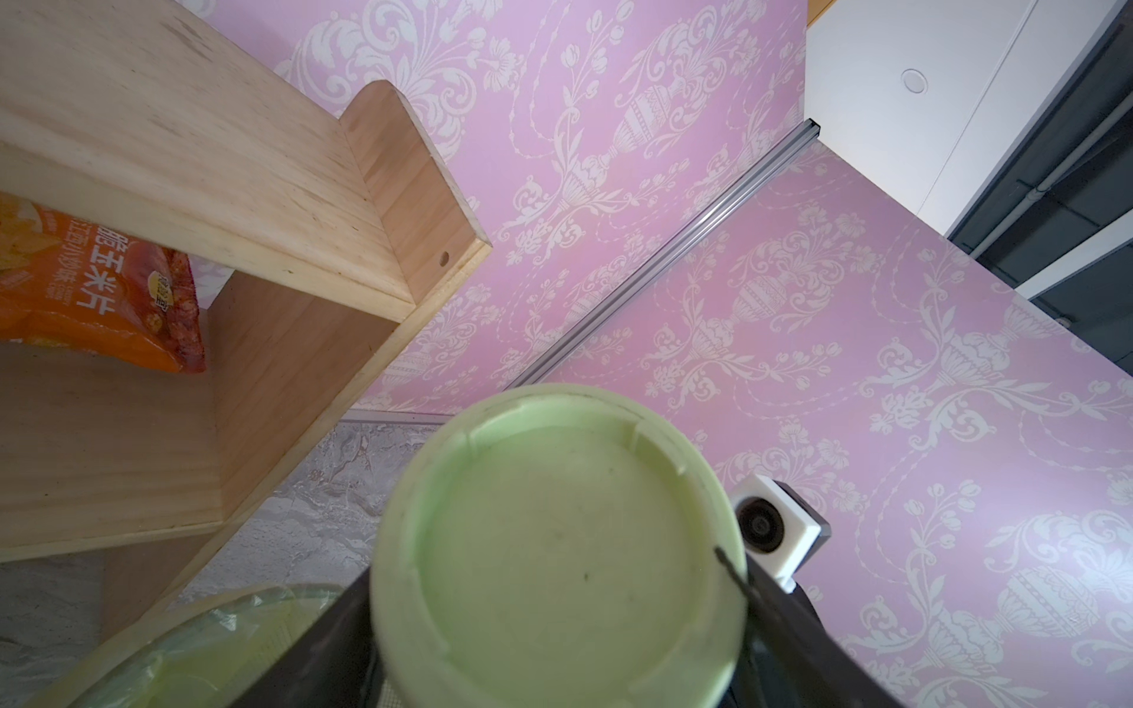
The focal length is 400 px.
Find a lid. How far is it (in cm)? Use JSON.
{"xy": [552, 591], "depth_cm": 7.5}
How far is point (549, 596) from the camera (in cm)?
7.5
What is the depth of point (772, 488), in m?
0.178
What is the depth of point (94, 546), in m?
0.230
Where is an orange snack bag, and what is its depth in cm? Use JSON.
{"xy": [96, 291], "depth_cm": 26.4}
